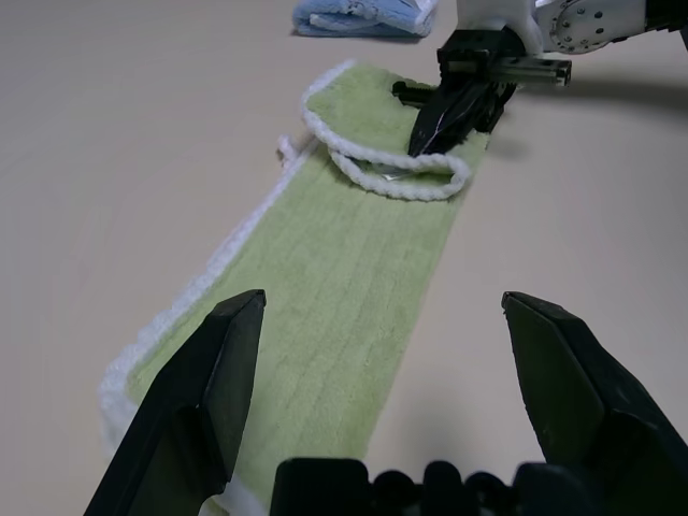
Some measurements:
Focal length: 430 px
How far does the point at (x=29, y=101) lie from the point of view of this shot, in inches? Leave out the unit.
14.5
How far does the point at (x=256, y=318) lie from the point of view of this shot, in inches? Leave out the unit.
4.5
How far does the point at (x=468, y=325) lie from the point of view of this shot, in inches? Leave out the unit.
7.9
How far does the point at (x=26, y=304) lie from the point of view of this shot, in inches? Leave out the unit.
8.6
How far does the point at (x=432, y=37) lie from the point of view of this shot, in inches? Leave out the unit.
16.0
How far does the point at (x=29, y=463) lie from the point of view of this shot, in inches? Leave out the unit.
6.5
